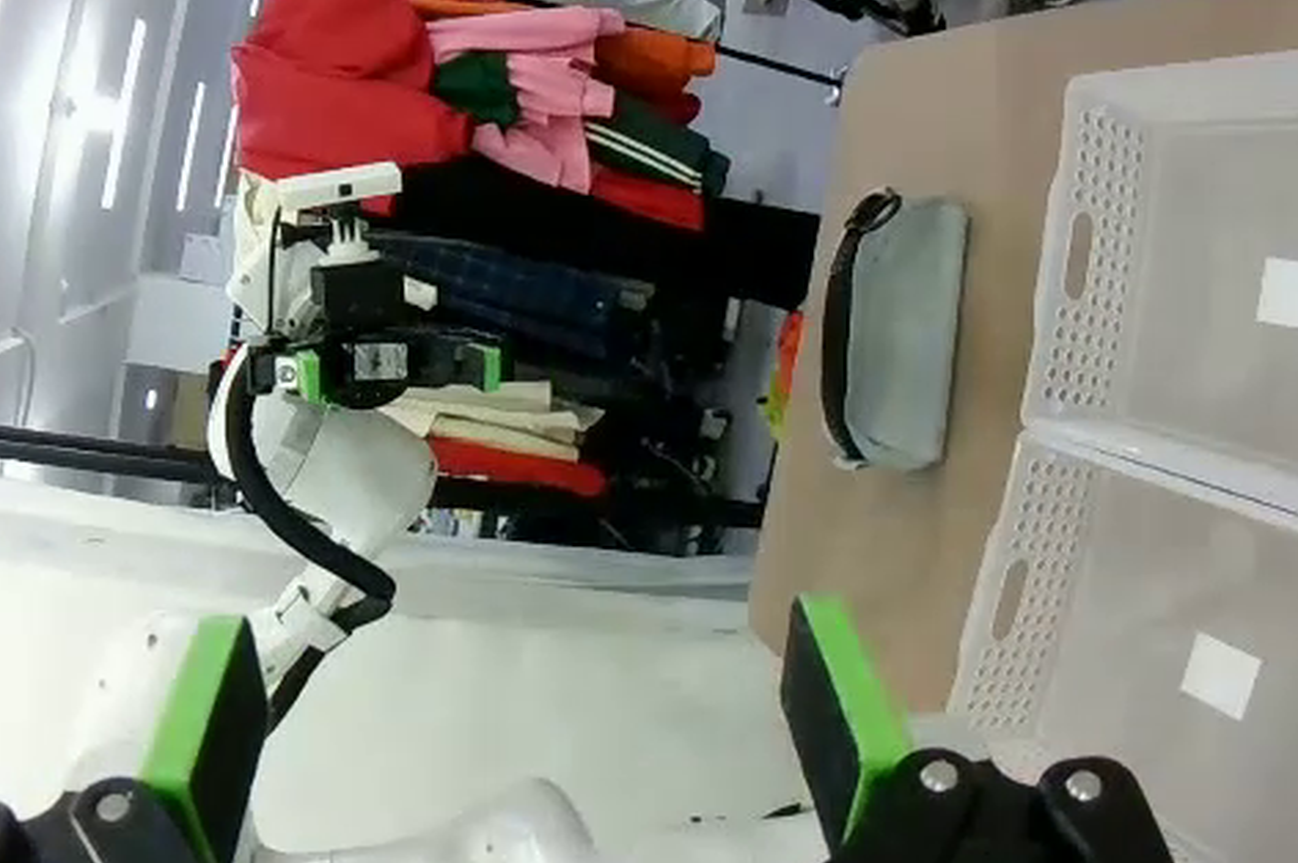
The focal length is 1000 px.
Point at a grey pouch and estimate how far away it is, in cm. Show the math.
Location: (895, 287)
Edges: (875, 466), (903, 198)
Size in pixels = √((903 - 875)² + (466 - 198)²) = 269 px
Physical size ≈ 20.6 cm
Distance = focal length × physical size / size in pixels = 1000 × 20.6 / 269 = 76.6 cm
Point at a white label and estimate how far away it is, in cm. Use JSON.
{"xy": [1296, 287], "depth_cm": 41.2}
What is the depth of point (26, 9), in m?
3.09
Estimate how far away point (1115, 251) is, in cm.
53.1
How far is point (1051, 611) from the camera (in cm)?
55.1
